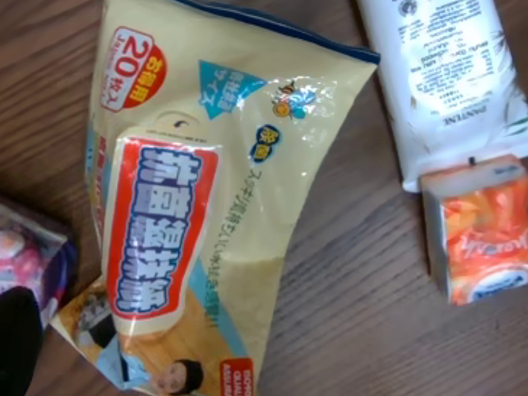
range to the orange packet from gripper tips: 6.8 in
